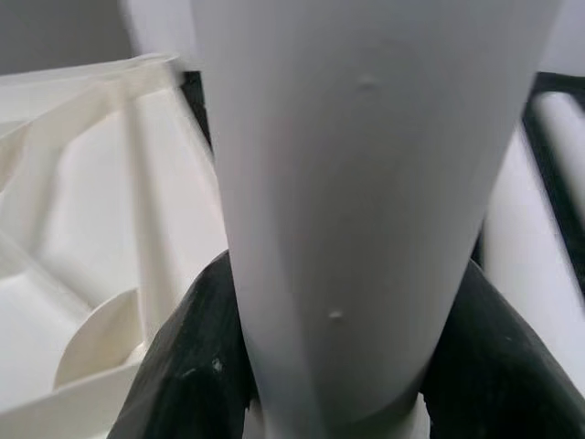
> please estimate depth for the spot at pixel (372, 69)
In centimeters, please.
The spot at pixel (372, 69) appears at a camera distance of 4.3 centimeters.
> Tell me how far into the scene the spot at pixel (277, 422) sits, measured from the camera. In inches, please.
In this image, the depth of the spot at pixel (277, 422) is roughly 2.6 inches.
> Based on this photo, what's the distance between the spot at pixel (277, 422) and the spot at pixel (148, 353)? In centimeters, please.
The Euclidean distance from the spot at pixel (277, 422) to the spot at pixel (148, 353) measures 2.6 centimeters.
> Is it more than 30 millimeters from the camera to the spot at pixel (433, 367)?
yes
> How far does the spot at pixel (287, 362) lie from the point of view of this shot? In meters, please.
Seen from the camera, the spot at pixel (287, 362) lies at a depth of 0.059 meters.
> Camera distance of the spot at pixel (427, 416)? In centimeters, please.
Measured from the camera, the spot at pixel (427, 416) is 7.0 centimeters away.
